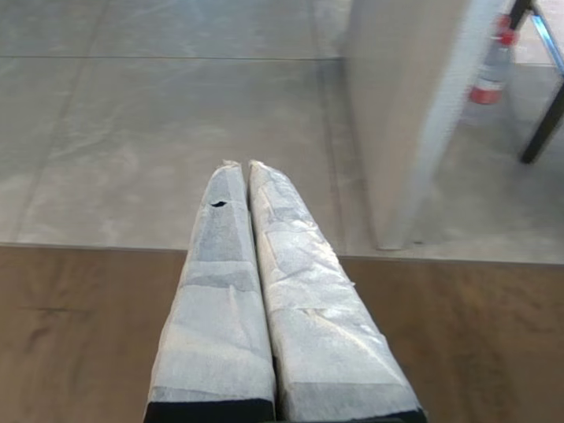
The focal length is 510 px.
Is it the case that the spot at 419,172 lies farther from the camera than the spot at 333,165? No.
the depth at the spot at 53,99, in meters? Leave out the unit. 1.186
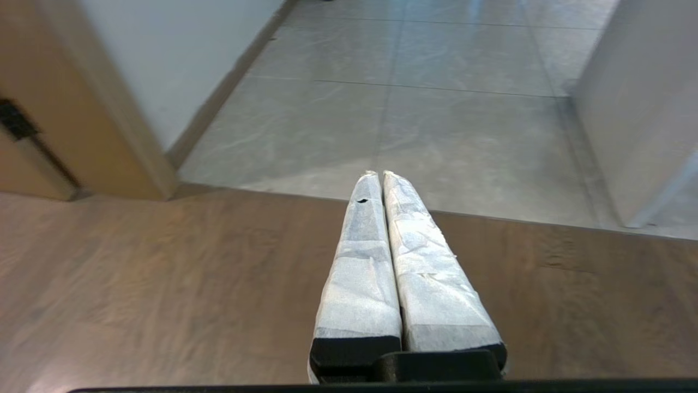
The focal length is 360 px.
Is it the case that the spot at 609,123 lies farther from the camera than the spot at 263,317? Yes.
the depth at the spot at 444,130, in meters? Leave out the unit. 1.214
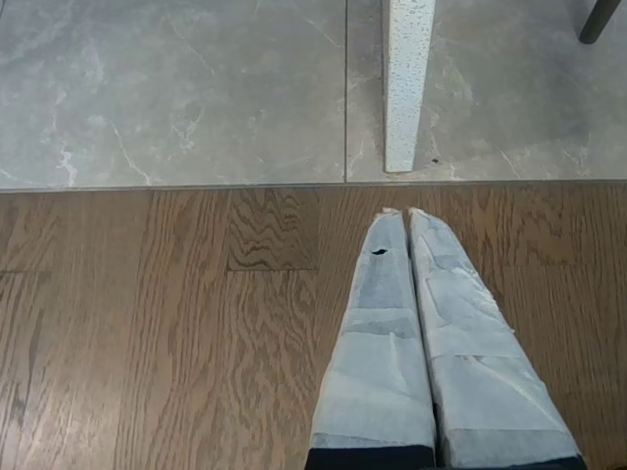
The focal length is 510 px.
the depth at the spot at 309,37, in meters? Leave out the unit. 0.890
